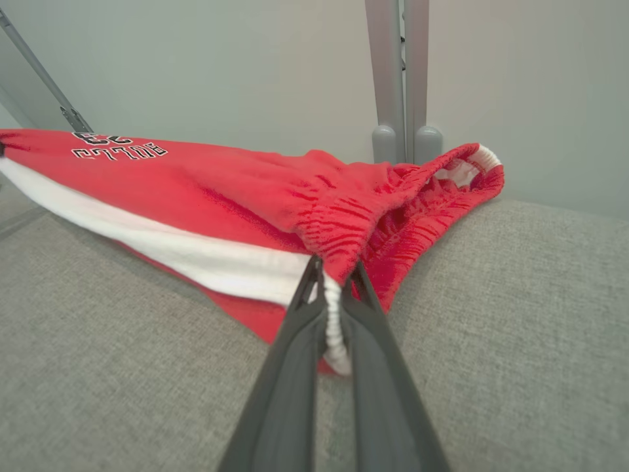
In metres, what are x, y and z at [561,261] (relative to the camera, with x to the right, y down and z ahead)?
(0.120, 0.012, 0.152)

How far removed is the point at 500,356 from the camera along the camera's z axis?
4.86 inches

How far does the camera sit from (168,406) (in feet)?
0.423

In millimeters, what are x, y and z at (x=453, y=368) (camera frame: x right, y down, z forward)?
(54, 51, 123)

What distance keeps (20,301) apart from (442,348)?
0.229 metres

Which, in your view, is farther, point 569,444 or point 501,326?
point 501,326

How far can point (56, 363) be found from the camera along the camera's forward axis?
0.499 ft

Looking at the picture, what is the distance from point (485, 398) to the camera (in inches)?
4.47

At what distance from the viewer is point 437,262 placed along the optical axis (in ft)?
0.530

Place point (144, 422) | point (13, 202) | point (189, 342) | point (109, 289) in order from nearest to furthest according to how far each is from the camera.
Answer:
point (144, 422) < point (189, 342) < point (109, 289) < point (13, 202)

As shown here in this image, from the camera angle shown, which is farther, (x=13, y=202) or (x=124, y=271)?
(x=13, y=202)

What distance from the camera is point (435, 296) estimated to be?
14.8 centimetres

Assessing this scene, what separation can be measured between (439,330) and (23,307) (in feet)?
0.730

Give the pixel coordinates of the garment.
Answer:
[216, 189]

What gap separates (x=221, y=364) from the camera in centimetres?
13.8

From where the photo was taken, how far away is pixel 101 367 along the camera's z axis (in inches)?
5.77

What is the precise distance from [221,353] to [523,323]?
0.129m

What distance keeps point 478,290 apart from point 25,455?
0.201 m
